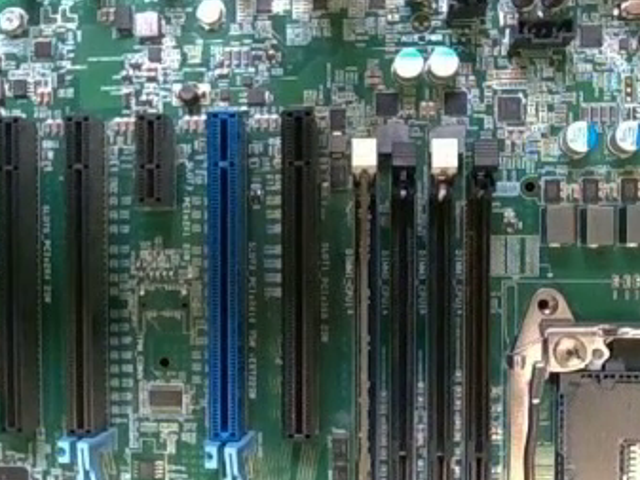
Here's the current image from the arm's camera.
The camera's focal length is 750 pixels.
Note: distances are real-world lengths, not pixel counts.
straight-line distance the spot at (82, 296) to the spot at (401, 306) ... 3.5 in.
depth reading for the spot at (394, 268) ... 8.2 in.
depth to the white slot latches at (363, 156) ... 7.6 in.
depth of the spot at (118, 325) ... 8.5 in.
the spot at (333, 334) depth ... 8.3 in.
the spot at (126, 131) camera range ... 8.6 in.
the spot at (82, 296) camera depth ... 8.2 in.
distance the white slot latches at (363, 156) to the spot at (126, 131) ... 2.8 in.
